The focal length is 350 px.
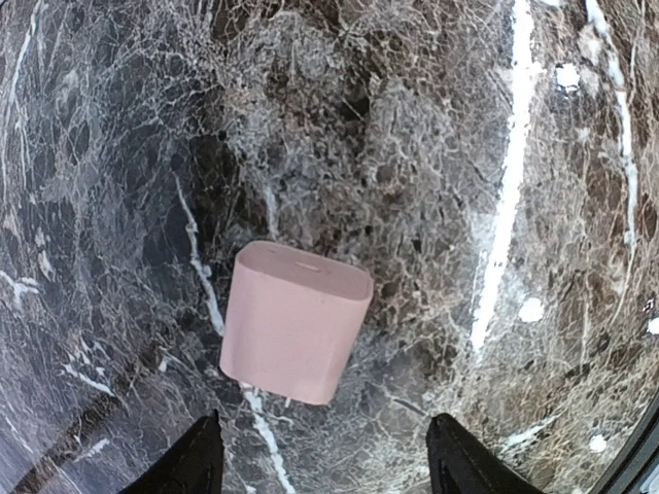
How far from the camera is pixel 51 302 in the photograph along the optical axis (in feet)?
0.496

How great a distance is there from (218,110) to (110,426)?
0.197m

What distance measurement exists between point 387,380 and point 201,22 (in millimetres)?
153

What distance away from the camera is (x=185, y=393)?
0.152m

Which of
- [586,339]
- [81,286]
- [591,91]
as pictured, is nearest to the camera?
[591,91]

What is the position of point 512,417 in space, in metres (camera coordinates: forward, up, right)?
(0.132, -0.077, 0.087)

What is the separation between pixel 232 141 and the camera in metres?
0.114

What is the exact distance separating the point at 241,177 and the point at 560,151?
0.111m

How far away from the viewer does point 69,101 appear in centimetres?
11.7

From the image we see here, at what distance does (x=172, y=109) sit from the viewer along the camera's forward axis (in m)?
0.113

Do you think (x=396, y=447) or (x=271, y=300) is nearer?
(x=271, y=300)

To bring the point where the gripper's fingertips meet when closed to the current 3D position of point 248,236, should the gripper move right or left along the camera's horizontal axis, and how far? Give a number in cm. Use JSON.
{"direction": "left", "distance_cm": 2.8}

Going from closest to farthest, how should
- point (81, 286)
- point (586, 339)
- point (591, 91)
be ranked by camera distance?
1. point (591, 91)
2. point (586, 339)
3. point (81, 286)

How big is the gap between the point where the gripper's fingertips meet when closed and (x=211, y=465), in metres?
0.035

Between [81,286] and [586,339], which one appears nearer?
[586,339]

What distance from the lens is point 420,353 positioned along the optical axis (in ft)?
0.419

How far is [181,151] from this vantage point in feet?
0.385

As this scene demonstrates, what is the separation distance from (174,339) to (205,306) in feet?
0.085

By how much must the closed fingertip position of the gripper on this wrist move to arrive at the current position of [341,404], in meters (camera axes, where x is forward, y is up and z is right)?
(0.048, -0.013, 0.006)

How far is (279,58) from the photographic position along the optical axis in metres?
0.104

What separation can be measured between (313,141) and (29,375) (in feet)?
0.815

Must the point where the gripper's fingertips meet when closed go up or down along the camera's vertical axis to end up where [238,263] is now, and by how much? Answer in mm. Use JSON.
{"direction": "up", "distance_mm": 49}

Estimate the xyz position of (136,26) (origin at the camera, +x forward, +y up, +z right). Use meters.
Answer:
(0.105, 0.085, -0.071)

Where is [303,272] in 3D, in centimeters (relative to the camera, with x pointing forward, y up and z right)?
(10.4, -0.7, -0.5)

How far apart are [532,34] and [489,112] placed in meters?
0.034

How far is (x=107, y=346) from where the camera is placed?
0.152 m

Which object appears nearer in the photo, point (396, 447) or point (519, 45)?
point (519, 45)
